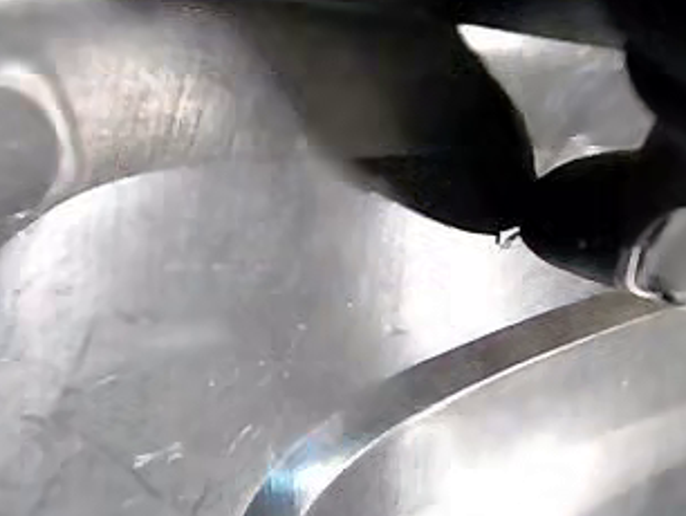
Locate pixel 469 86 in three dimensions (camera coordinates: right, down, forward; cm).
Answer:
(2.0, -2.7, 10.8)

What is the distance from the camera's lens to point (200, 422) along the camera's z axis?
0.311 ft

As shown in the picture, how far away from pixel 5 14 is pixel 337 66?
0.143 ft

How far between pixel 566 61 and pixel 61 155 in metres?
0.081

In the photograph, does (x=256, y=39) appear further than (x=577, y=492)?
No

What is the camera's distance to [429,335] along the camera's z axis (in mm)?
109

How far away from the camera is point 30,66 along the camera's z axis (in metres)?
0.081

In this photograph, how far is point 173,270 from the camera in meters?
0.091

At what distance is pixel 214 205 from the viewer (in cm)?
9.2

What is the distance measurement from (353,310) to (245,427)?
23 mm

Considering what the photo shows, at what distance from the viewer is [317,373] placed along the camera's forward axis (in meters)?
0.101

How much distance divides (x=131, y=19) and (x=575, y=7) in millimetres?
63

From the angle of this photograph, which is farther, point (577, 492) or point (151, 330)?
point (577, 492)

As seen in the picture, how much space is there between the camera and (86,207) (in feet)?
0.273

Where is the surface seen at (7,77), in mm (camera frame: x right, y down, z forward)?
(-40, -21, 80)

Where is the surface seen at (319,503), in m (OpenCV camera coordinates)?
(-0.004, 0.038, 0.103)

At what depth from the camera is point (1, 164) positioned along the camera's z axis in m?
0.078

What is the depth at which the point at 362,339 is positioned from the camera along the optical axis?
0.103 meters

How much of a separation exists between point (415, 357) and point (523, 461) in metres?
0.032

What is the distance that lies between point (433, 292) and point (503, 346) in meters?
0.018

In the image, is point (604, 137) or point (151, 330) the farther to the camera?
point (604, 137)
